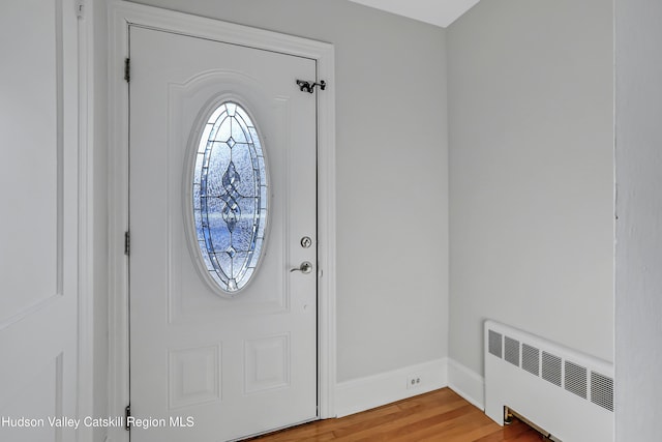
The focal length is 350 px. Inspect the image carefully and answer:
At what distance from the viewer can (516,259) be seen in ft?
6.25

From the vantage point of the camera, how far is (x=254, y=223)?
1855 millimetres

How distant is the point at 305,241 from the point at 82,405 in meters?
1.17

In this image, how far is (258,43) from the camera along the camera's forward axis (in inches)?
72.6

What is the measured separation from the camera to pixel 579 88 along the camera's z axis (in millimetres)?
1594

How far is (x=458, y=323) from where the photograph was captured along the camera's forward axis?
7.55 ft

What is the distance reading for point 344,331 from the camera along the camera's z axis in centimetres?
208

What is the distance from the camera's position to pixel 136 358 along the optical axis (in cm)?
164

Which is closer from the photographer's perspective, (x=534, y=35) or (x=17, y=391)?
(x=17, y=391)

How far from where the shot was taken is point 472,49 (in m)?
2.17

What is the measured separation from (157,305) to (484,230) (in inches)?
73.0

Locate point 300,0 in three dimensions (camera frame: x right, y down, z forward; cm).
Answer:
(-17, -124, 194)

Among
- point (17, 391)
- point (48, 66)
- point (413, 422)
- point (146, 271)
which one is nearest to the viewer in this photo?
point (17, 391)

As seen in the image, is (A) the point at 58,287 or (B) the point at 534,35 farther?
(B) the point at 534,35

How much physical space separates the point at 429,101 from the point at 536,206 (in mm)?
988

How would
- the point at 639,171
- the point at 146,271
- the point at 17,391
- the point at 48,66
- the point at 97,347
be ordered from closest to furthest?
1. the point at 639,171
2. the point at 17,391
3. the point at 48,66
4. the point at 97,347
5. the point at 146,271

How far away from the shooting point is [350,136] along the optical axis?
2.08 m

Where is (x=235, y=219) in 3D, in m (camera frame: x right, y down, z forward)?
(-0.50, -0.01, 1.81)

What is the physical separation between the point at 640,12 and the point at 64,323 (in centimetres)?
144

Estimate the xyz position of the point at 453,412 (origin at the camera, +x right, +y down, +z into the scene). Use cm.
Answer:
(73, 114, 206)

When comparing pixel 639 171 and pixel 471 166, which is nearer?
pixel 639 171

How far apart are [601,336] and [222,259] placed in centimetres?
180

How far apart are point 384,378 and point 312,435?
556mm
